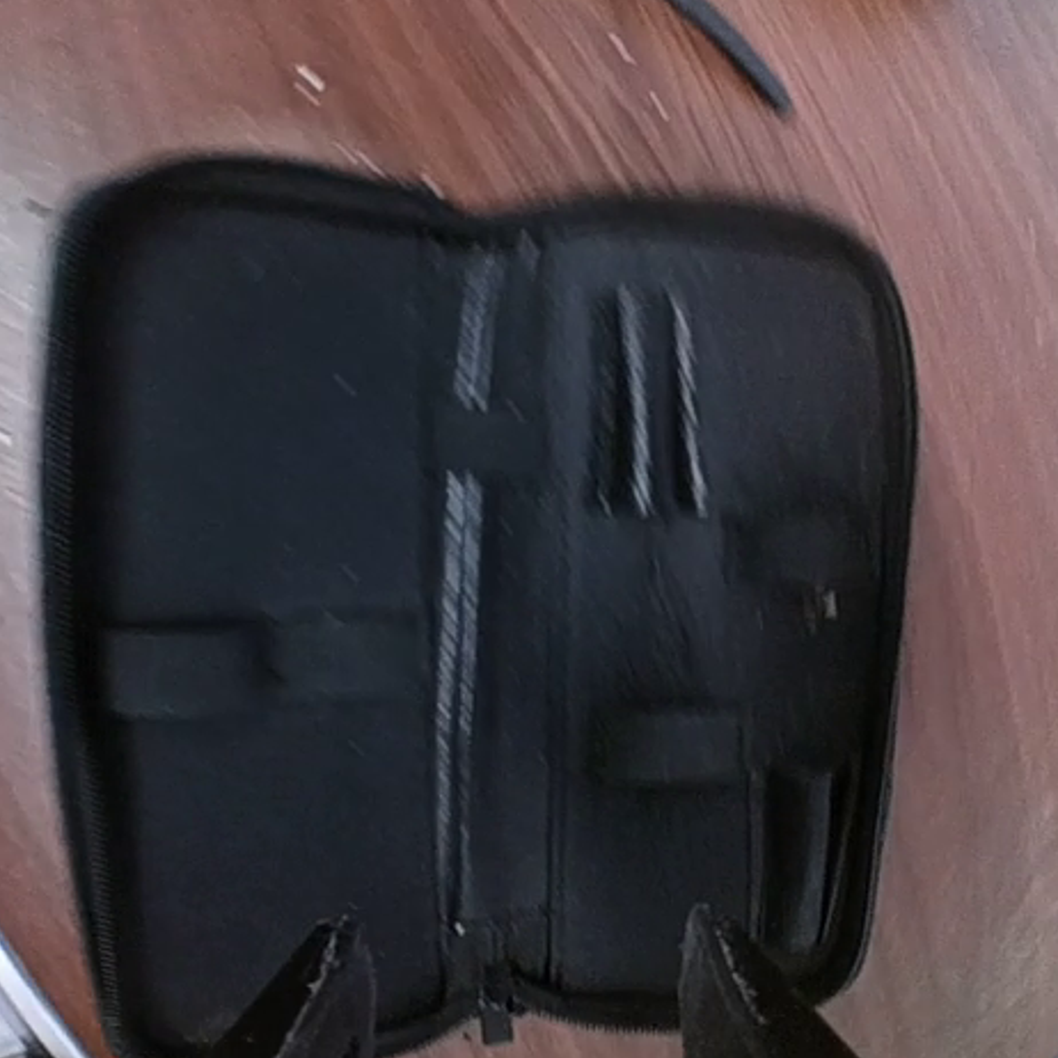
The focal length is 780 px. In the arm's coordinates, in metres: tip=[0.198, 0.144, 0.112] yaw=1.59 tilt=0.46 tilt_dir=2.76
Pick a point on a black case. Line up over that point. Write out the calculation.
Black case: at (475, 541)
Going straight down, the gripper lands at: (454, 769)
Gap right in the picture: about 0.006 m
Gap up in the picture: about 0.056 m
Picture right, in the arm's axes = (cos(yaw), sin(yaw)) = (cos(1.59), sin(1.59)) = (-0.019, 1.000)
Picture up, in the arm's axes = (-sin(yaw), cos(yaw)) = (-1.000, -0.019)
Move = gap right * picture right + gap up * picture up = 0.006 * (-0.019, 1.000) + 0.056 * (-1.000, -0.019) = (-0.056, 0.005) m
New position = tip + move = (0.198, 0.144) + (-0.056, 0.005) = (0.142, 0.149) m
Distance to move = sqrt((-0.056)^2 + 0.005^2) = 0.056 m
Lined up to begin with (within 0.02 m)? 0.056 >= 0.02, so no
